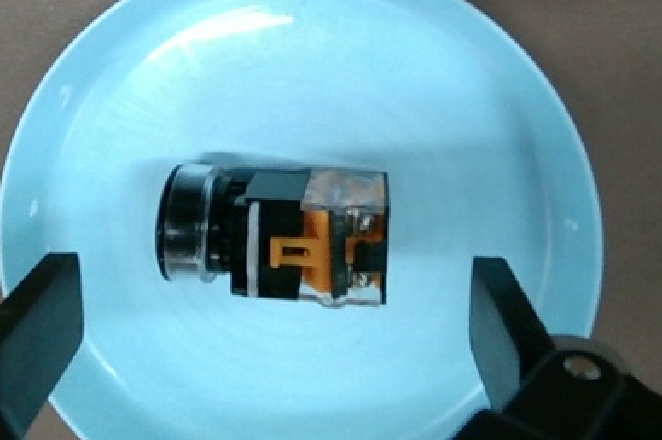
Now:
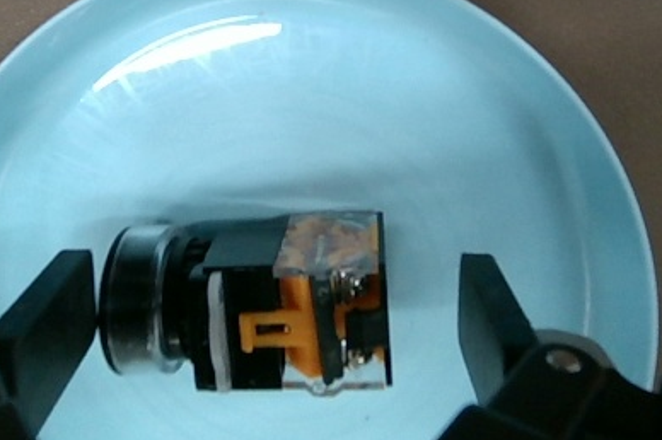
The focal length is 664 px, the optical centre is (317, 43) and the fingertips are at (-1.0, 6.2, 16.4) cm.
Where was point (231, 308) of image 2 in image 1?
[264, 232]
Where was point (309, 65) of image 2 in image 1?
[339, 47]
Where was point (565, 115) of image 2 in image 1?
[545, 109]
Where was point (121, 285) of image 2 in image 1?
[177, 209]
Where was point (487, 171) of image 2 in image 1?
[476, 147]
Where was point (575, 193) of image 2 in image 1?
[547, 174]
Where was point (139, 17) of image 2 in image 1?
out of view
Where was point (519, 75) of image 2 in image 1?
[511, 72]
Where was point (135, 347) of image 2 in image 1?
[184, 259]
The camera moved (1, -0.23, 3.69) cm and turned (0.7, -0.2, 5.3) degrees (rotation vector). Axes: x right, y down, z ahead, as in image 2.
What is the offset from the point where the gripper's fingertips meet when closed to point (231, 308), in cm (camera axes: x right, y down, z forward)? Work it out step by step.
Match in image 1: (264, 232)
Lens distortion: small
With the camera's turn undone = (264, 232) rotated by (-0.7, 0.2, -5.3) degrees = (284, 245)
Shift in y = 245 - 308 = -63 px
Pixels from centre = 245 - 43 = 202 px
Depth = (focal length · move down - pixels from centre · move ahead) / shift = (664 · (-0.23) - 202 · 3.69) / (-63) = (-152.72 - 745.38) / (-63) = -898.1 / (-63) = 14.3 cm
Right of the camera = (x - centre x) · depth / focal length = (231 - 317) · 14.3 / 664 = -1.9 cm
Down from the camera = (y - centre y) · depth / focal length = (308 - 43) · 14.3 / 664 = 5.7 cm
Offset = (right, down, depth) - fingertips = (-1.9, 5.7, 14.3) - (-1.0, 6.2, 16.4) = (-0.9, -0.5, -2.1) cm
Would the fingertips close on that exact spot? yes
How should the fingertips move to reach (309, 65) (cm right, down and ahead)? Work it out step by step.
Match in image 1: (339, 47)
Lens distortion: small
With the camera's turn undone = (339, 47) rotated by (-0.7, 0.2, -5.3) degrees = (342, 53)
Shift in x = 342 - 309 = 33 px
Pixels from centre = 342 - 317 = 25 px
Depth = (focal length · move right - pixels from centre · move ahead) / shift = (664 · 1 - 25 · 3.69) / 33 = (664 - 92.25) / 33 = 571.75 / 33 = 17.3 cm
Right of the camera = (x - centre x) · depth / focal length = (309 - 317) · 17.3 / 664 = -0.2 cm
Down from the camera = (y - centre y) · depth / focal length = (65 - 43) · 17.3 / 664 = 0.6 cm
Offset = (right, down, depth) - fingertips = (-0.2, 0.6, 17.3) - (-1.0, 6.2, 16.4) = (0.8, -5.6, 0.9) cm
Would the fingertips close on that exact spot? no
